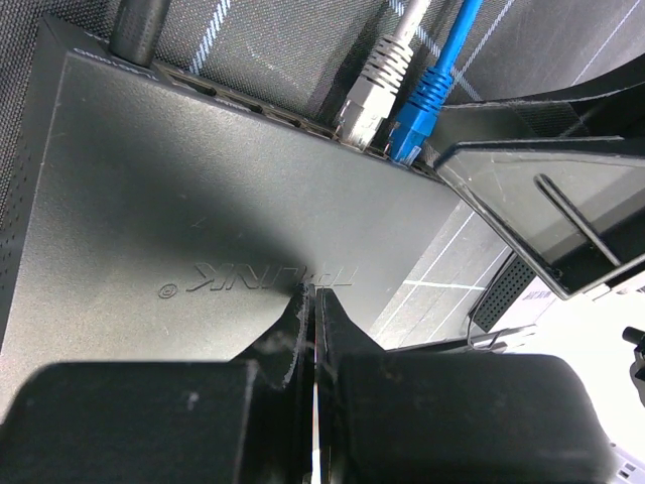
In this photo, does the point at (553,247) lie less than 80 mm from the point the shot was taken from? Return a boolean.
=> false
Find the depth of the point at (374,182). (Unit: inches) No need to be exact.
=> 5
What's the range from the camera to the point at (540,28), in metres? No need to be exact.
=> 0.18
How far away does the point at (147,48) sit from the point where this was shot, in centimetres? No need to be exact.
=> 8
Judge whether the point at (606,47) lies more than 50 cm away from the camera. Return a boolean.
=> false
